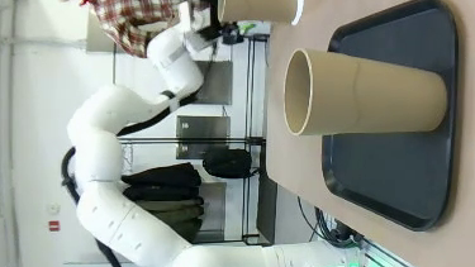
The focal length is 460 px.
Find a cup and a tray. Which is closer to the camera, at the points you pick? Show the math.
Cup: at (335, 91), depth ≈ 40.6 cm
Tray: at (394, 173), depth ≈ 56.3 cm
Comparison: 40.6 < 56.3
Closer: cup
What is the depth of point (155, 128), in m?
4.10
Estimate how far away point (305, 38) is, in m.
0.87
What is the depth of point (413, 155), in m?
0.52
